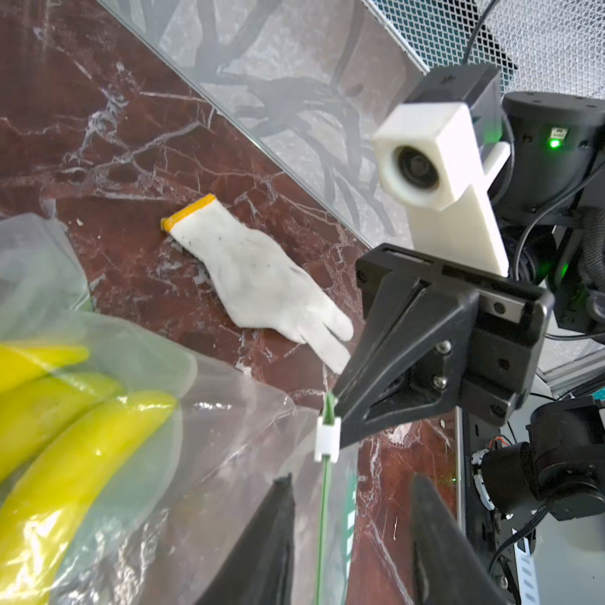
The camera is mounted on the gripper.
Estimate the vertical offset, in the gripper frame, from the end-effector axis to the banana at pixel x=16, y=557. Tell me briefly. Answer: Nudge it 6.7 cm down.
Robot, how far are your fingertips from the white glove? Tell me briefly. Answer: Close to 24.8 cm.
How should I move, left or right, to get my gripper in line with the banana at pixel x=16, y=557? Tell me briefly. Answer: The answer is left.
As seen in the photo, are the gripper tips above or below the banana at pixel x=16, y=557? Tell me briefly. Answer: In the photo, the gripper tips are above the banana at pixel x=16, y=557.
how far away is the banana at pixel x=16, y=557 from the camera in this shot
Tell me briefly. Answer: The camera is 14.2 cm from the banana at pixel x=16, y=557.
